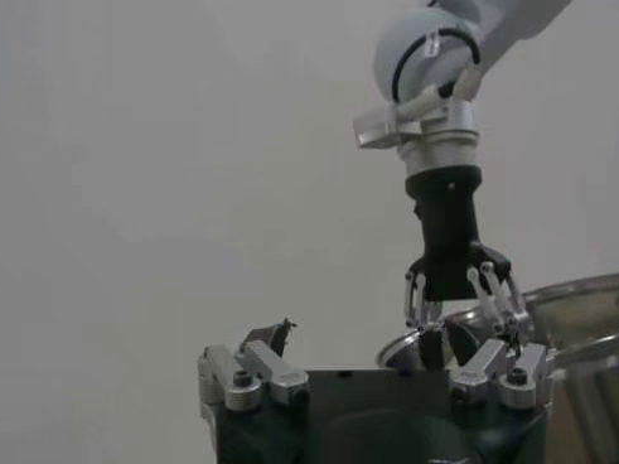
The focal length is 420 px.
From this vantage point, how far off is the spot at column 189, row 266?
Measured from the camera, the spot at column 189, row 266 is 67.9cm away.

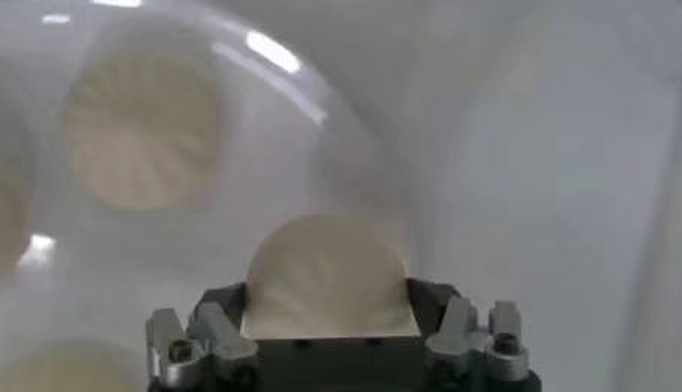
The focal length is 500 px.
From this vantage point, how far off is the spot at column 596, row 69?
Measured from the camera, the spot at column 596, row 69 is 34.6cm away.

